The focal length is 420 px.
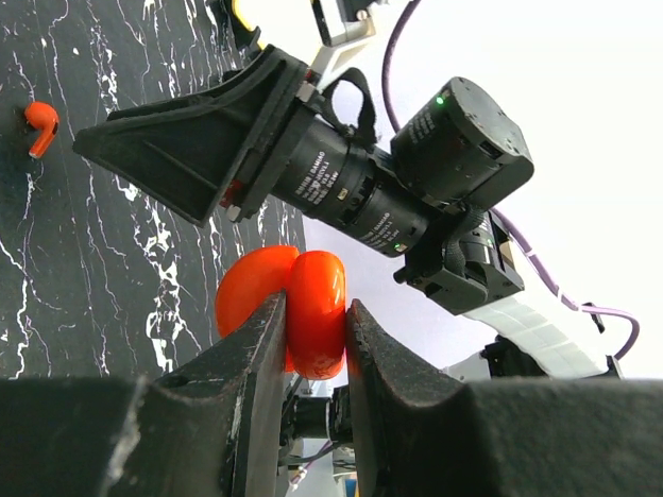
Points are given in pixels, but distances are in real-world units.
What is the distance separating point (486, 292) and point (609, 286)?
658 mm

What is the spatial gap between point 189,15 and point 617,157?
0.741 m

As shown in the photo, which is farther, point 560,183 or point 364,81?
point 560,183

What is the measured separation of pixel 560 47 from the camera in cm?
74.8

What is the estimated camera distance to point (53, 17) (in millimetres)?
263

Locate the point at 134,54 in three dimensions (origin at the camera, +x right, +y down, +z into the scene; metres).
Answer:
(-0.167, -0.164, 0.345)

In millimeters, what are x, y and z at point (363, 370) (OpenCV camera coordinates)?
(6, 23, 80)

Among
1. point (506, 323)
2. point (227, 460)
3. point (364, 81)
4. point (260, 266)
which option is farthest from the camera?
point (506, 323)

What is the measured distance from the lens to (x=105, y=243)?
0.292m

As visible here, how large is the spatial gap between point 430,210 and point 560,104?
0.643 meters

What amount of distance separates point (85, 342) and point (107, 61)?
8.26 inches

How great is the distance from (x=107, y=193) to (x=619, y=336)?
0.889 metres

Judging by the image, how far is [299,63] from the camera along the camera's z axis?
0.201 meters

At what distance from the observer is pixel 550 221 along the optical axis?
0.794m

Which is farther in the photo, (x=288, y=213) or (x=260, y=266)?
(x=288, y=213)

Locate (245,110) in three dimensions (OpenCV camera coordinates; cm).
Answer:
(-4.3, -7.0, 21.0)

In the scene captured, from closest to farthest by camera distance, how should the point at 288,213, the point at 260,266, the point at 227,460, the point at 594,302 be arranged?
1. the point at 227,460
2. the point at 260,266
3. the point at 288,213
4. the point at 594,302

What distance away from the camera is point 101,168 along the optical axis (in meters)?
0.295

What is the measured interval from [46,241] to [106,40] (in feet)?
0.555

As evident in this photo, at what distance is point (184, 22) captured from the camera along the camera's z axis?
0.434 meters

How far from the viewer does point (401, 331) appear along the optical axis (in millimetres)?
897

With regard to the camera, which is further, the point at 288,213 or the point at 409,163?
the point at 288,213

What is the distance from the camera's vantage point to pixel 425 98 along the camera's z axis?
0.807 metres
